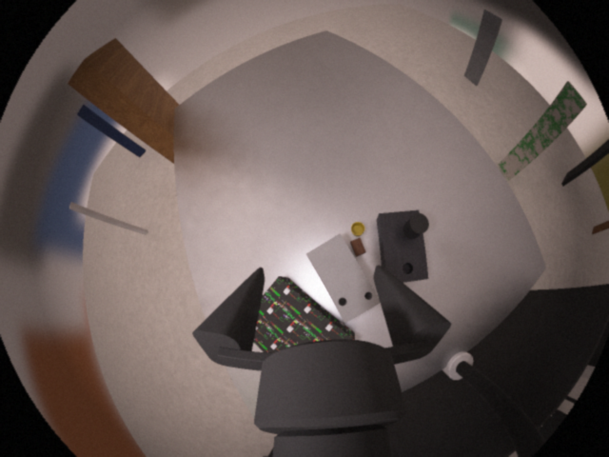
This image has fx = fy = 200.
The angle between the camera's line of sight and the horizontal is 71°.
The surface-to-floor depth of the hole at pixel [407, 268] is 1 inch.
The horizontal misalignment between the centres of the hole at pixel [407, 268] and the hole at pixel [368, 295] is 5 inches.
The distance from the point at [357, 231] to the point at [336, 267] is 5 inches.
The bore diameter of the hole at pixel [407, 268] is 1 inch.
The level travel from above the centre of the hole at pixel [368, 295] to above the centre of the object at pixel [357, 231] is 7 inches.
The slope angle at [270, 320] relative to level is 0°.
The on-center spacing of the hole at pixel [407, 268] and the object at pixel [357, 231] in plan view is 7 inches.
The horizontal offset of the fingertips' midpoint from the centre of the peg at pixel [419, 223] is 9 inches.
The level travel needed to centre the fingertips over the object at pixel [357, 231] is 5 inches.
